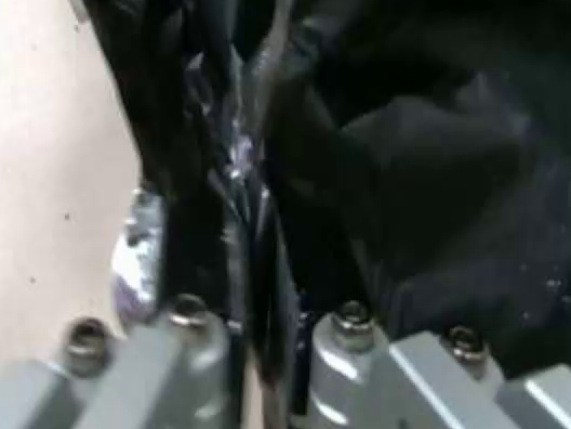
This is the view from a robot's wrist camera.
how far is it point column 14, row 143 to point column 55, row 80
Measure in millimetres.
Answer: 61 mm.
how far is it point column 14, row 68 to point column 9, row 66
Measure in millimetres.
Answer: 4 mm.
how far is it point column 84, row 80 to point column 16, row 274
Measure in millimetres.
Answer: 170 mm.
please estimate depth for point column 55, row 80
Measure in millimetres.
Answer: 349 mm.
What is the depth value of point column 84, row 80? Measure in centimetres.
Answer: 34.6 cm.
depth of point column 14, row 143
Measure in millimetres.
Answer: 376 mm.
